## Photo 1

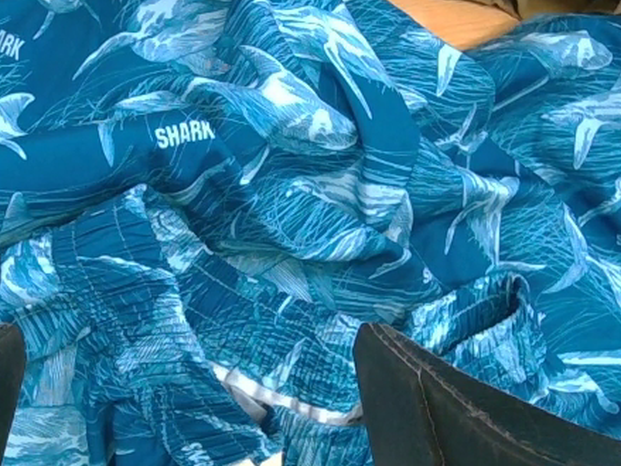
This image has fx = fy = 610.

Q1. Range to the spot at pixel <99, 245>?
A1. About 22.3 centimeters

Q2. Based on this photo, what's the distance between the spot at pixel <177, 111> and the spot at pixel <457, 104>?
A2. About 15.8 centimeters

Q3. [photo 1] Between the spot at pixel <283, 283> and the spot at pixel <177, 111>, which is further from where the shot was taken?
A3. The spot at pixel <283, 283>

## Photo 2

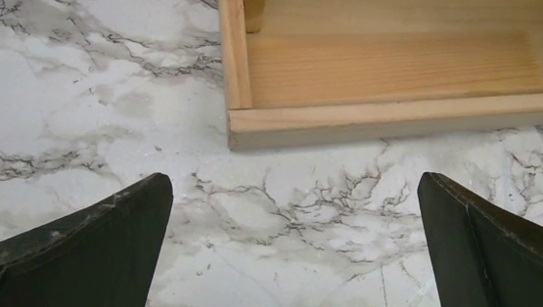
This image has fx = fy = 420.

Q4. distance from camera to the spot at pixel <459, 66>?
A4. About 36.5 centimeters

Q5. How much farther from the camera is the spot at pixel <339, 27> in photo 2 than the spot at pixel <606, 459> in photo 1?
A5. 28.7 centimeters

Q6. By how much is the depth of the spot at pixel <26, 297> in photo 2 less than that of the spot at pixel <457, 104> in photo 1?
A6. 25.9 centimeters

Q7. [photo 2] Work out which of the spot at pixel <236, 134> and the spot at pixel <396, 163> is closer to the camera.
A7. The spot at pixel <236, 134>

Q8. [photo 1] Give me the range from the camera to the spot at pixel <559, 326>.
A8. About 37.9 centimeters

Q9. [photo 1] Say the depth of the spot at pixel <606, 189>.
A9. About 40.3 centimeters

